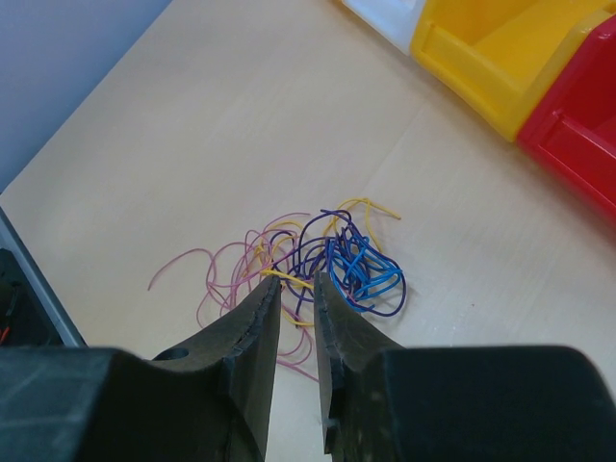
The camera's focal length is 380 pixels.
Input: What is the depth gap between the gripper fingertips and the red bin located at (568, 134), along the approach direction only? Give it in inches. Just the number.
Output: 3.5
Input: How far is the yellow bin located at (499, 52) from me, looking through this camera? Give it in inches. Just the number.
Output: 11.6
